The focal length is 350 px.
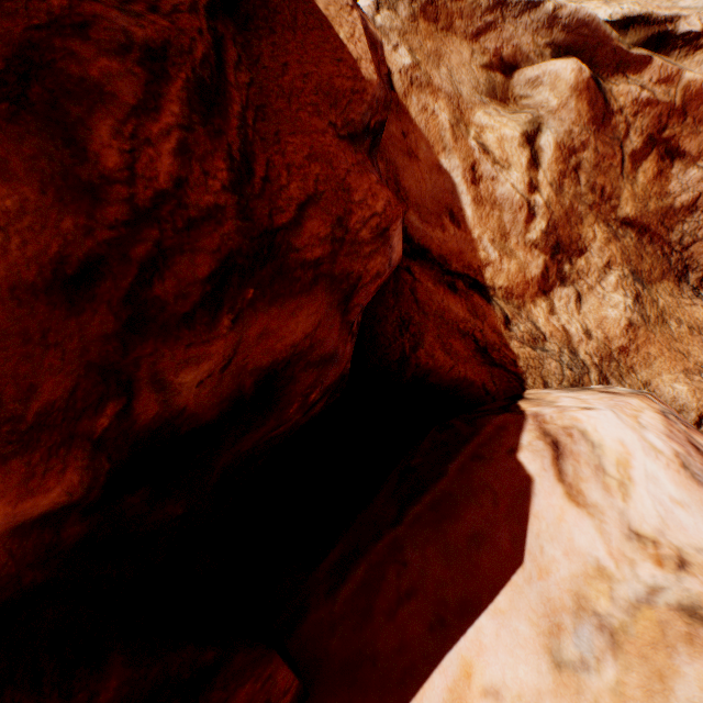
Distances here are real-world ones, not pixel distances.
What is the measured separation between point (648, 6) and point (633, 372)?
827cm

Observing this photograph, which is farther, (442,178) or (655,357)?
(655,357)

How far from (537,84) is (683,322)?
22.5ft

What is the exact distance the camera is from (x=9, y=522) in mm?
2172

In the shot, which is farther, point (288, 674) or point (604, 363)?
point (604, 363)

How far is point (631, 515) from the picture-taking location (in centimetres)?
461

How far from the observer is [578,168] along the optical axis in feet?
25.7

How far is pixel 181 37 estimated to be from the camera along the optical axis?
106 inches

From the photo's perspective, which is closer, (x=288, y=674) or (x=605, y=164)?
(x=288, y=674)

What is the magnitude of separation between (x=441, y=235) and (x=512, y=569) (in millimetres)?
6062

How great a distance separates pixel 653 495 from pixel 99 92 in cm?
729

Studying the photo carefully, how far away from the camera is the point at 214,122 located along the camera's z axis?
9.53ft

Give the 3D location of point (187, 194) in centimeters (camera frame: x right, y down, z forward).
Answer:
(-125, -119, 267)

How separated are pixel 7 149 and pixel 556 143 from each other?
30.4ft

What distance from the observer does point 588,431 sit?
17.9ft

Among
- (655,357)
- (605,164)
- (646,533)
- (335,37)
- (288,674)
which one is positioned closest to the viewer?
(288,674)

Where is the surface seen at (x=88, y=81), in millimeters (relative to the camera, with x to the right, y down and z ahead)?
(-1653, -1695, 2209)

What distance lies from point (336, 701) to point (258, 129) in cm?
554

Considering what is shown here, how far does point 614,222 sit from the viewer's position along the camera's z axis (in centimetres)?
837

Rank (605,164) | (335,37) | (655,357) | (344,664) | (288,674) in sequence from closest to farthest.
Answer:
(288,674) → (344,664) → (335,37) → (605,164) → (655,357)

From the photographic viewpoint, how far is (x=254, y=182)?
320cm

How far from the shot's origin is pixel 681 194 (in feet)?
27.8

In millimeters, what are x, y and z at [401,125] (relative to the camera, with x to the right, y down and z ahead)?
(1016, -4588, 7145)
